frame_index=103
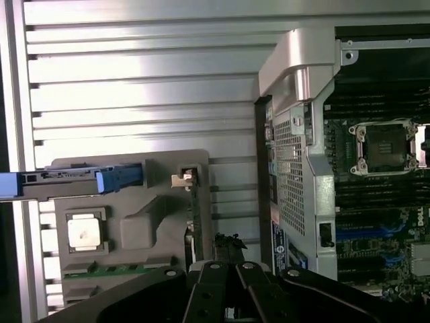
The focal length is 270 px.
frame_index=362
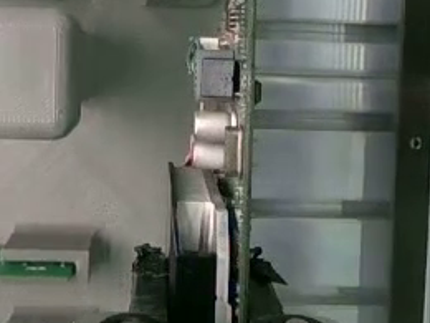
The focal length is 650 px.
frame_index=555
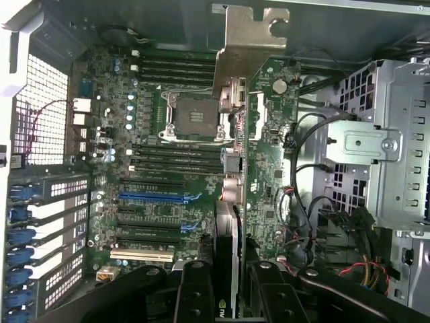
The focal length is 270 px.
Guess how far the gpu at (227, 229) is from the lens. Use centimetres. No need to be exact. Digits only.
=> 13
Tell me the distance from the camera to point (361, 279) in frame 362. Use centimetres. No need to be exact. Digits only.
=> 31
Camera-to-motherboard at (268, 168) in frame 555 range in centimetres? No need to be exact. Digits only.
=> 38
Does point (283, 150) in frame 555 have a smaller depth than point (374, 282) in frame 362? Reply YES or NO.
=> NO
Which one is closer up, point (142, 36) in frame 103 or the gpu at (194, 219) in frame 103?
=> gpu at (194, 219) in frame 103
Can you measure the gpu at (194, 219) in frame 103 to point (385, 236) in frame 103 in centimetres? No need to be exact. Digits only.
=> 27
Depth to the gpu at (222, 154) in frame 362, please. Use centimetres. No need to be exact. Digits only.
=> 14
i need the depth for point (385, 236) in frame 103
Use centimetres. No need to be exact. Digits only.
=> 37
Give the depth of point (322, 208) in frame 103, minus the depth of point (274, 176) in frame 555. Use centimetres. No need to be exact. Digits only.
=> -16
